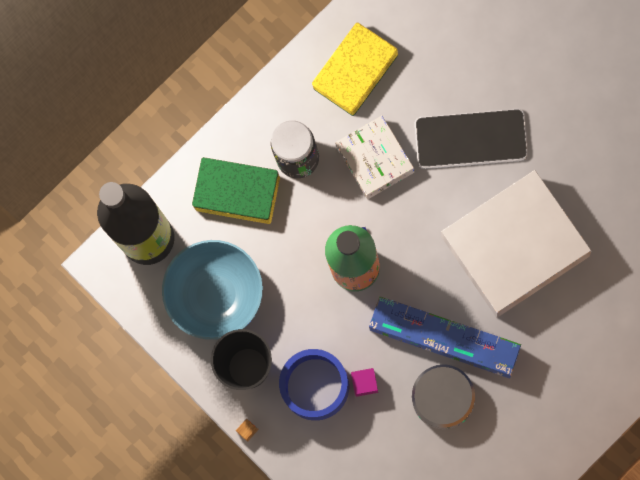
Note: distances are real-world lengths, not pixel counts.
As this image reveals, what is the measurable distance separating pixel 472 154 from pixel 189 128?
0.81 metres

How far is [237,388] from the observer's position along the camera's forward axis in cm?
270.2

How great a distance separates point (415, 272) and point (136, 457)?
0.81 m

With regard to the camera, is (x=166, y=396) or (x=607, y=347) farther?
(x=166, y=396)

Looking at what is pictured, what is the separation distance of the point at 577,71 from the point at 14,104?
84.2cm

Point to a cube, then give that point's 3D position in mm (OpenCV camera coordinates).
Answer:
(364, 382), at (60, 192, 2754)

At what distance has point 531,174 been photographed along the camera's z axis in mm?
2773

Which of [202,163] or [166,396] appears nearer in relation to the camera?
[202,163]

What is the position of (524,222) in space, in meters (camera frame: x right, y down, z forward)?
(0.276, -0.024, 2.761)

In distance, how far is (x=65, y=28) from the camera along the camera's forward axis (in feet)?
9.77

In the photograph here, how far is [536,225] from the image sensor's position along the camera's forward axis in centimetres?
276.0

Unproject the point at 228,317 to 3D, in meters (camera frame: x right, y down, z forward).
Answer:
(-0.126, 0.107, 2.809)

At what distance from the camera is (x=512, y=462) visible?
2751mm

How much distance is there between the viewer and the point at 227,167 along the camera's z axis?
9.235 ft

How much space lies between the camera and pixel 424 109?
284.9cm

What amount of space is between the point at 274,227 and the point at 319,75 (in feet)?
0.72

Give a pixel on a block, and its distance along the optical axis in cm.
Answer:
[247,430], 276.3 cm

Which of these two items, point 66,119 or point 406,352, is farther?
point 66,119

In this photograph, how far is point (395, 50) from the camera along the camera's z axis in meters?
2.84
